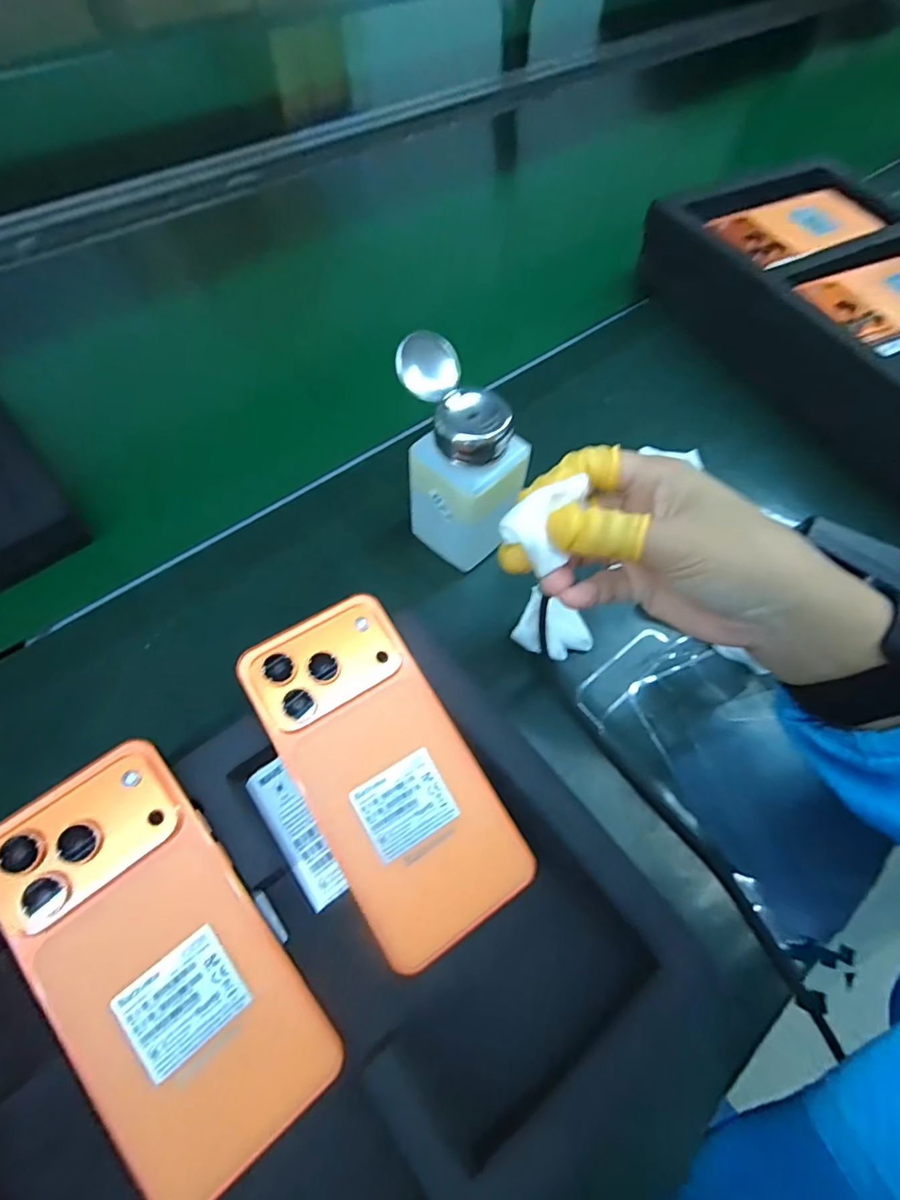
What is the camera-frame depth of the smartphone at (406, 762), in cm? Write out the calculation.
Opposite edges: (307, 619), (474, 931)
Actual span across the line of sight ≈ 16.8 cm
Span in the image = √((474 - 307)² + (931 - 619)²) = 354 px
Focal length ≈ 520 px
Depth = focal length × actual span / span in the image = 520 × 16.8 / 354 = 24.7 cm
